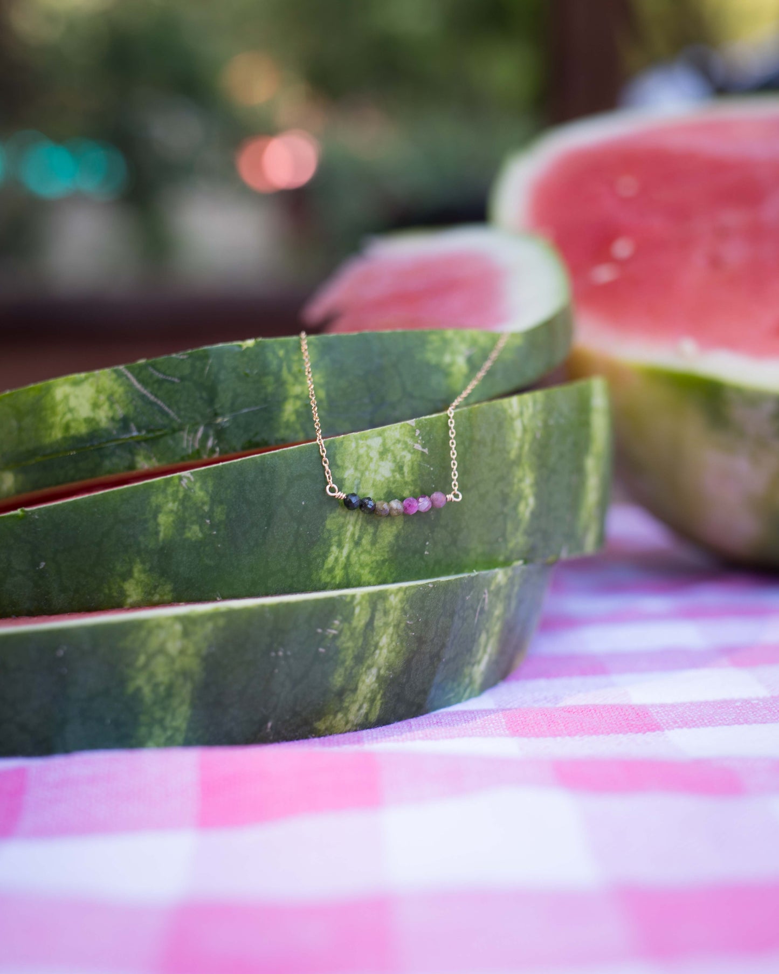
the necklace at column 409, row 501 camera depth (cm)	31.9
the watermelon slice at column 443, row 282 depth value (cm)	40.2
